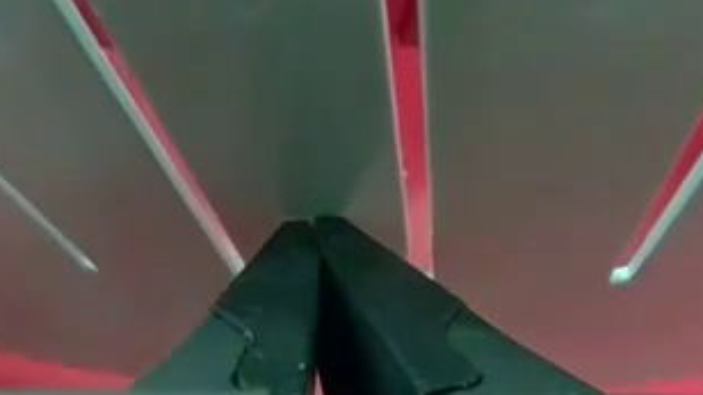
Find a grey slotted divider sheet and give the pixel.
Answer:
(201, 5)

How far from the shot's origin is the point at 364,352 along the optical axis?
77mm

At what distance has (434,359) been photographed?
0.067 meters

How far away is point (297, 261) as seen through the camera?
0.088 metres

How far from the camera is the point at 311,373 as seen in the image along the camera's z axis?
6.7cm

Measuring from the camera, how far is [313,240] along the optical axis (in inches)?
3.75

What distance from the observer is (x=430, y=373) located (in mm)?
65

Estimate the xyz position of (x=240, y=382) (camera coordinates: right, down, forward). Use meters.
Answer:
(-0.009, 0.015, 0.061)

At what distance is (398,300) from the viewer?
3.11 inches

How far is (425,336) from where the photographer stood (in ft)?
0.234
